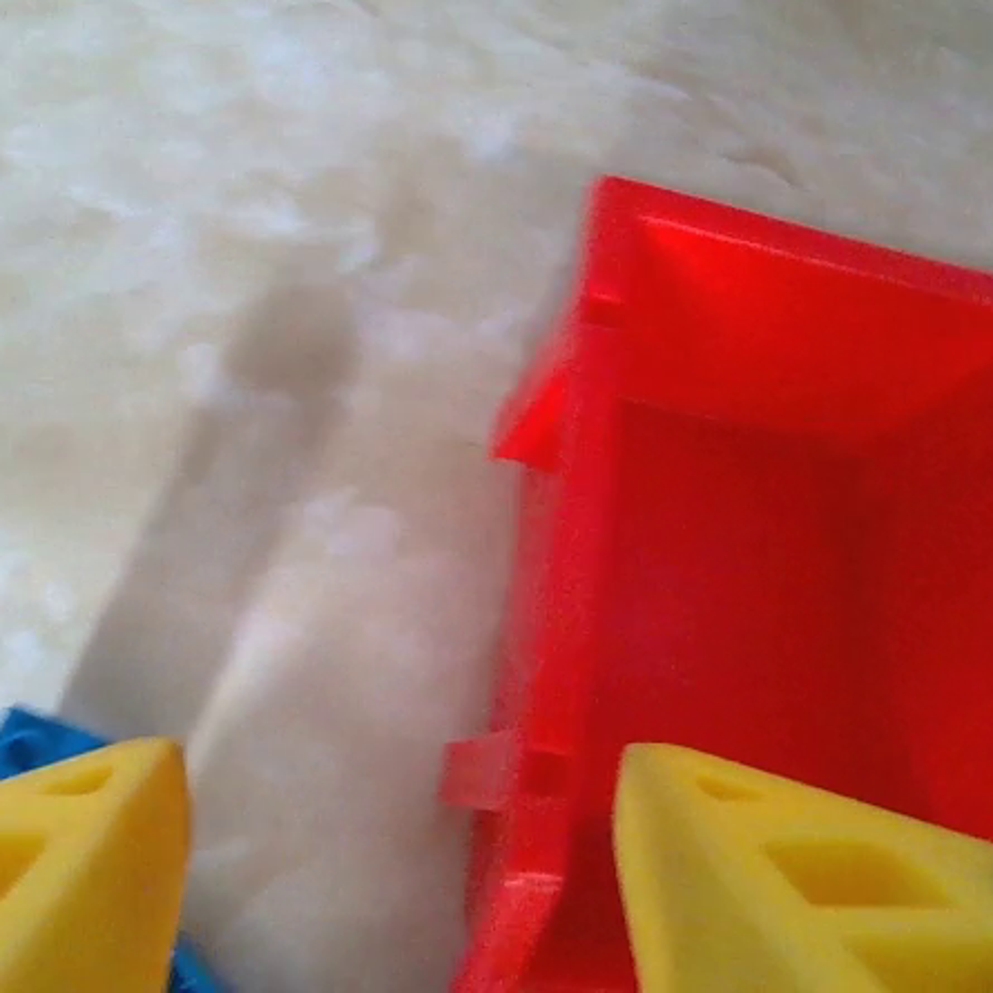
Which side of the image is free of the red tray at pixel x=824, y=500, left or right?
1) right 2) left
2
If a hand at the photo's centre retreats from the red tray at pixel x=824, y=500, does it go left or right?
1) right 2) left
2
